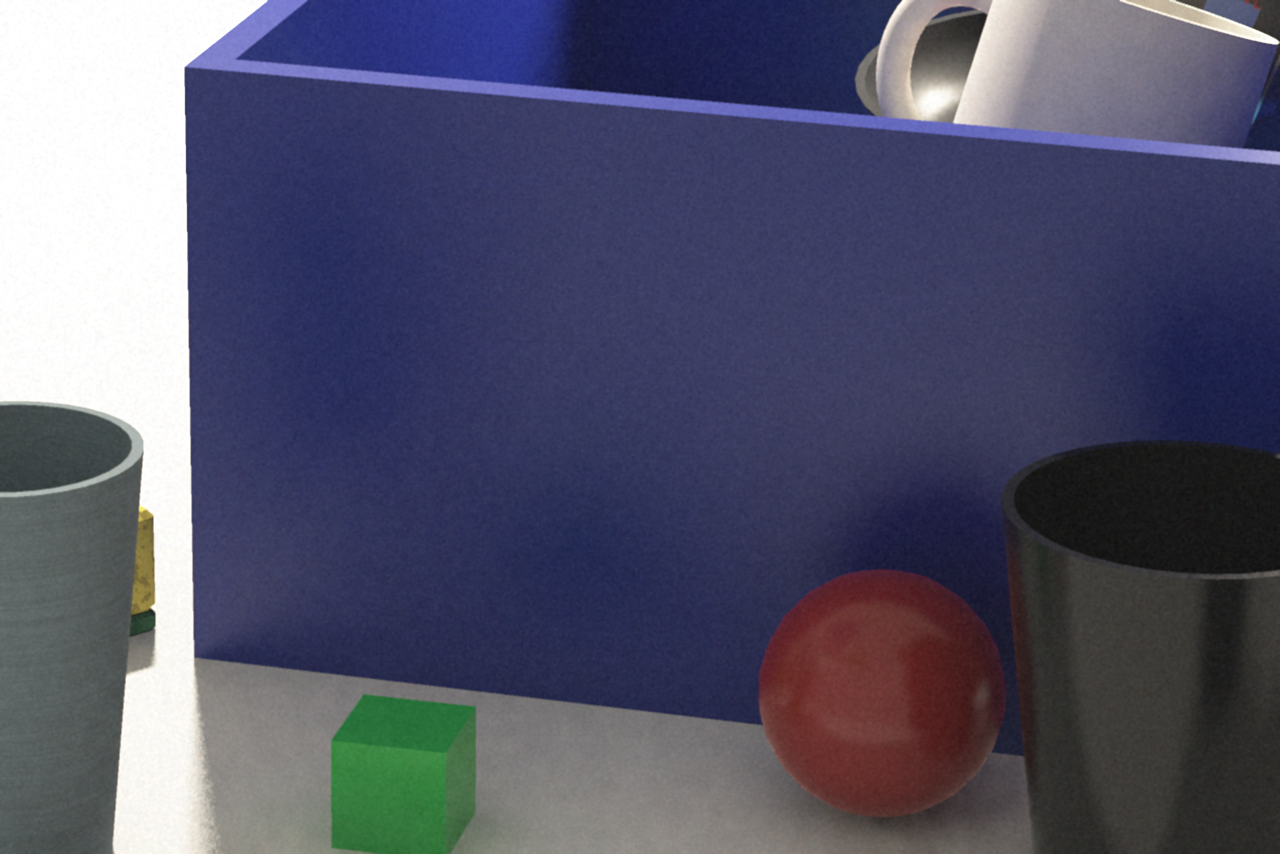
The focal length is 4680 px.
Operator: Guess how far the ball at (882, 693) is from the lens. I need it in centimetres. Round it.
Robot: 117 cm
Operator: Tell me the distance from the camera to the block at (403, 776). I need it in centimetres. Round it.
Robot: 117 cm
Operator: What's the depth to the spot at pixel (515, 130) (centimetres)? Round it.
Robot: 122 cm
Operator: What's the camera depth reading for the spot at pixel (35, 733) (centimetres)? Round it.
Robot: 114 cm
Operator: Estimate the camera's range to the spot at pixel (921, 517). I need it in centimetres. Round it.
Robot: 123 cm
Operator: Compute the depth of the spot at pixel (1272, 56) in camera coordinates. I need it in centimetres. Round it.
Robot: 132 cm
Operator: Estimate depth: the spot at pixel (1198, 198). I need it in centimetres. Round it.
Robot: 118 cm
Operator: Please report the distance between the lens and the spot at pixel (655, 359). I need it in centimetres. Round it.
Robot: 123 cm
